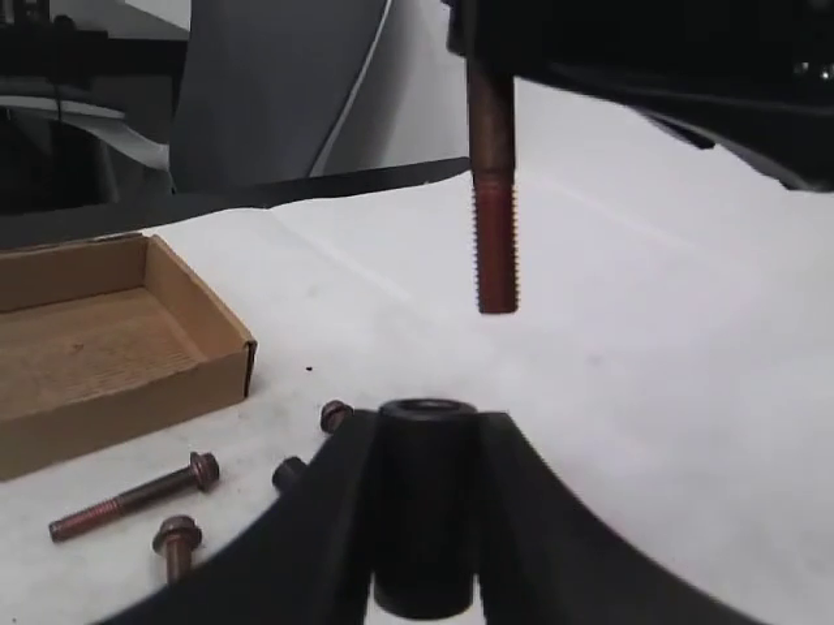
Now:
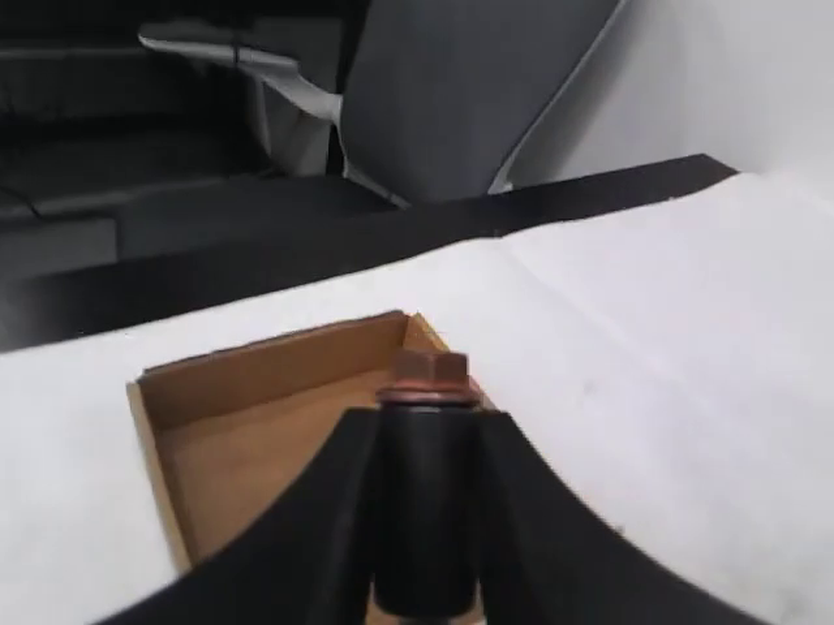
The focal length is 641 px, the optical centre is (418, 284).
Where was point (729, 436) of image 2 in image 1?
[422, 316]
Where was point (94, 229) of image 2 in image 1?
out of view
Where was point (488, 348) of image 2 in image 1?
[234, 273]
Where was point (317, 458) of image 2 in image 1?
on the gripper
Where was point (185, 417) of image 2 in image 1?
out of view
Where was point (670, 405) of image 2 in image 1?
[380, 301]
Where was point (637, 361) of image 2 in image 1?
[362, 277]
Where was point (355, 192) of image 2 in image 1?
hidden
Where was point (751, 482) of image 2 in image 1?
[429, 339]
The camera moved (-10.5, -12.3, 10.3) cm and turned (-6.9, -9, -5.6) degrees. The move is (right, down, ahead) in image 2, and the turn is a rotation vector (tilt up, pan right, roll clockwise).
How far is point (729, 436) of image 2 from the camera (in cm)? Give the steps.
Match in image 1: (422, 316)
Lens distortion: small
Without the rotation = (422, 316) rotated by (6.9, 9, 5.6) degrees = (524, 244)
Disparity in x = 524 − 729 = -205 px
Pixels from centre = 524 − 418 = 106 px
Depth = (focal length × move right − pixels from centre × move ahead) ÷ disparity = (641 × (-10.5) − 106 × 10.3) ÷ (-205) = (-6730.5 − 1091.8) ÷ (-205) = -7822.3 ÷ (-205) = 38.2 cm
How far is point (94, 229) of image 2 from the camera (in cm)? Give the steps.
Match in image 1: out of view, so can't triangulate
Depth by eye ≈ 162.4 cm
